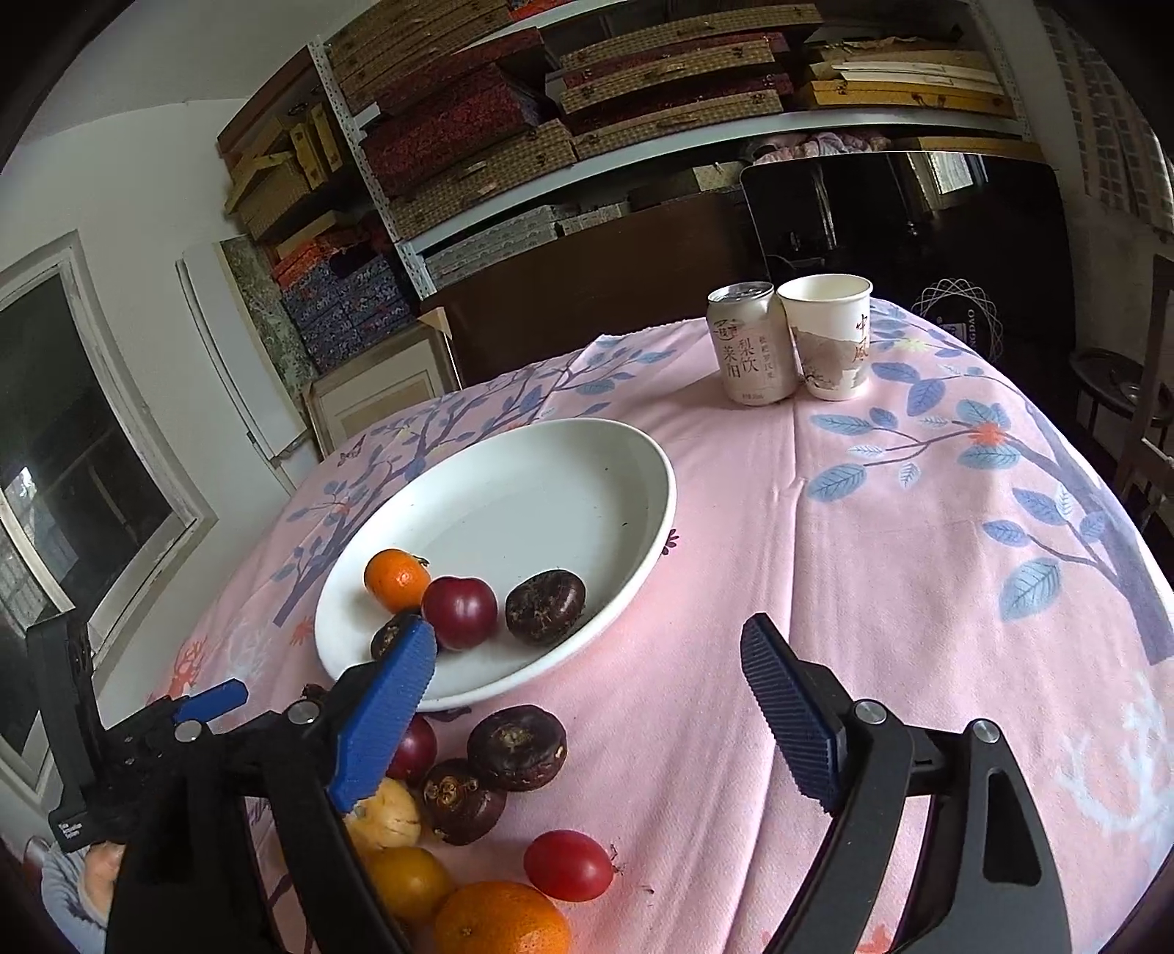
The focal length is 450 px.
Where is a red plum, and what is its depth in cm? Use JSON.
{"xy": [459, 613], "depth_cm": 21.5}
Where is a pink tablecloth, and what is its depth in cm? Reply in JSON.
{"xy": [916, 557], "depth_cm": 17.3}
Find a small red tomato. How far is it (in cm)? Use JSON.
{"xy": [569, 865], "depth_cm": 11.5}
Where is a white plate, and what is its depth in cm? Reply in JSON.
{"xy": [557, 470], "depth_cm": 34.9}
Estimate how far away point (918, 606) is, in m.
0.15
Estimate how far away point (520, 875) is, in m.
0.13
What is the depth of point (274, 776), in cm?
5.0
